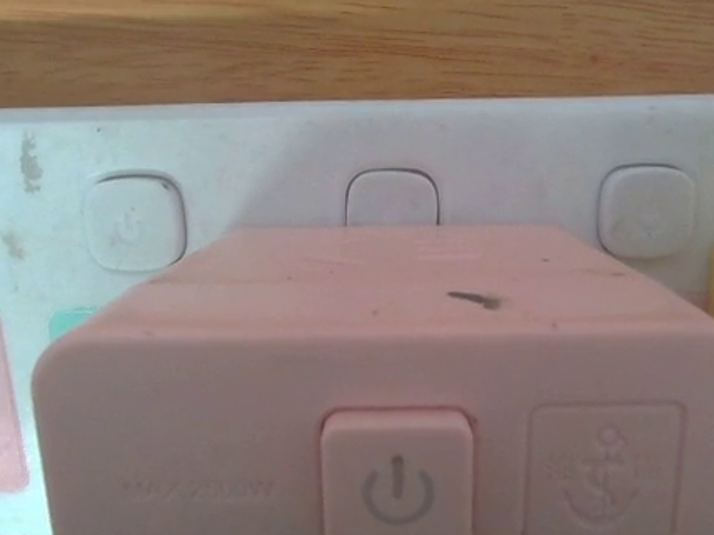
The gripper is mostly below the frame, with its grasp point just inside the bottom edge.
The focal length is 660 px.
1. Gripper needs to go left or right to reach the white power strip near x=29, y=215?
left
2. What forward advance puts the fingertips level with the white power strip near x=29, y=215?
29mm
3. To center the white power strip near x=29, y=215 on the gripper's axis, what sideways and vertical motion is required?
left 61mm / up 38mm
